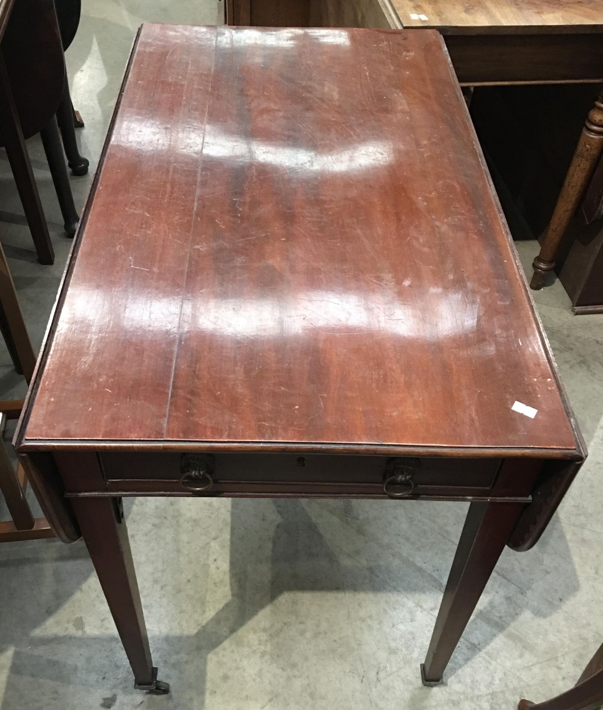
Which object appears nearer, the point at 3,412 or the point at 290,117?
the point at 290,117

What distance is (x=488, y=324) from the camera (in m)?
1.00

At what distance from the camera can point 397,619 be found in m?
1.53

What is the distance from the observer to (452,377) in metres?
0.93

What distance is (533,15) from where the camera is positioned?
67.9 inches

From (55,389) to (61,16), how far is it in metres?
1.84

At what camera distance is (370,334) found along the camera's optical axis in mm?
983

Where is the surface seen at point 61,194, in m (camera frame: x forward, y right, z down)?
(2.28, -0.78, -0.52)

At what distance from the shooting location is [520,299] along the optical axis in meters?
1.04

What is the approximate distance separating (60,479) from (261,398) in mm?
297

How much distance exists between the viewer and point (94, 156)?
2.72 metres

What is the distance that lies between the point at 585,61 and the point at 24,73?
1.50m

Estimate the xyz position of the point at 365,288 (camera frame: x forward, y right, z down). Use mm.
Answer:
(1044, 96, -99)

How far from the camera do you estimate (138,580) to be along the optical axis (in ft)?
5.16

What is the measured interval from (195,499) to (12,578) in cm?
45

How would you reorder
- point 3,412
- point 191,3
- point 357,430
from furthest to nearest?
1. point 191,3
2. point 3,412
3. point 357,430

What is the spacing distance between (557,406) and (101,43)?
10.5 ft

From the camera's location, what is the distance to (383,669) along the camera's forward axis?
1459 mm

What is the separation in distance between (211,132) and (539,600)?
48.5 inches

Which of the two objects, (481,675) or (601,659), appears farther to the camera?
(481,675)

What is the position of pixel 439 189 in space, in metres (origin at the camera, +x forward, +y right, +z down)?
(1.20, 0.24, -0.28)

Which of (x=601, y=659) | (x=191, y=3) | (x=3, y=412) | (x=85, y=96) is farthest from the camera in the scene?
(x=191, y=3)

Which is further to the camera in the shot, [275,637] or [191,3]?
[191,3]
